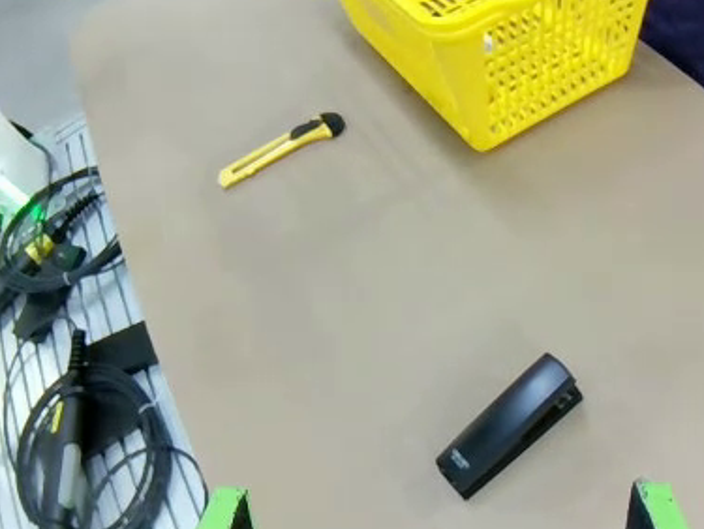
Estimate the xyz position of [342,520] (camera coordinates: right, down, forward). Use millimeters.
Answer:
(-10, 193, 490)

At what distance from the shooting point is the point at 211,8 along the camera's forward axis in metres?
0.94

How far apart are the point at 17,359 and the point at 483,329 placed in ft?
2.19

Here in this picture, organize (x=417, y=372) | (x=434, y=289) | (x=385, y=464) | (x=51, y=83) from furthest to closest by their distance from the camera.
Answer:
(x=51, y=83) → (x=434, y=289) → (x=417, y=372) → (x=385, y=464)

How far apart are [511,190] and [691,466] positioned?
29.4 centimetres

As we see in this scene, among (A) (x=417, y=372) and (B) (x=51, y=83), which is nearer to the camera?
(A) (x=417, y=372)

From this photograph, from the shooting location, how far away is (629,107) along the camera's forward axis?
0.62 m

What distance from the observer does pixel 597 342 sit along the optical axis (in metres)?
0.51

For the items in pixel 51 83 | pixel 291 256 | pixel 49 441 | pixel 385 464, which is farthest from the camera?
pixel 51 83

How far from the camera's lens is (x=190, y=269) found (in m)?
0.67

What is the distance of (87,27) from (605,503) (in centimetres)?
102.1

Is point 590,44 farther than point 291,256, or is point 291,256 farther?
point 291,256

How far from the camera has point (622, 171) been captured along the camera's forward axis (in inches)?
23.12

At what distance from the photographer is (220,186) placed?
0.72 meters

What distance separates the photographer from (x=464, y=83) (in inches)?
21.52

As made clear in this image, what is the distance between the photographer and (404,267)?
1.963 feet

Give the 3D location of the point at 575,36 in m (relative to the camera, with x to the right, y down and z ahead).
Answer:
(0.189, -0.200, 0.546)

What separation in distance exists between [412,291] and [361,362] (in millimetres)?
76

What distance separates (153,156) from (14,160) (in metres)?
0.36

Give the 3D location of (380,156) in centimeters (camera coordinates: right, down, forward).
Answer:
(2.7, -10.8, 67.7)

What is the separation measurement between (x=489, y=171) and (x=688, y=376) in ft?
0.88

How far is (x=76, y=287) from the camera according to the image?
906 millimetres

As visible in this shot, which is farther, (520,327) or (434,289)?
(434,289)
